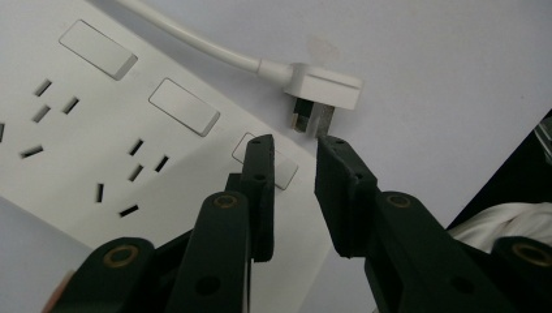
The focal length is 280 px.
Tell me which of the white power strip @ (98, 145) and the point at (509, 128) sits nearer to the lens.
a: the point at (509, 128) b: the white power strip @ (98, 145)
b
Tell me which of the point at (331, 181) and the plug @ (324, 91) sits nearer to the lens.
a: the plug @ (324, 91) b: the point at (331, 181)
b
Tell me which of the point at (253, 172) and the point at (116, 31) sits nearer to the lens.
a: the point at (116, 31) b: the point at (253, 172)
b
Under 20 centimeters from the camera, the point at (51, 171)?
a: No b: Yes
b
How far does the camera sit from the point at (55, 132)?
a: 11.5 centimeters b: 23.7 centimeters
a
What's the z-distance of the point at (185, 138) from the camera?
a: 6.4 centimeters b: 12.6 centimeters c: 48.5 centimeters d: 24.7 centimeters
b
Could you tell me how far apart the point at (509, 128) and the white power strip @ (98, 145) really are?
a: 6.6 centimeters b: 25.8 centimeters c: 13.0 centimeters d: 3.3 centimeters
b
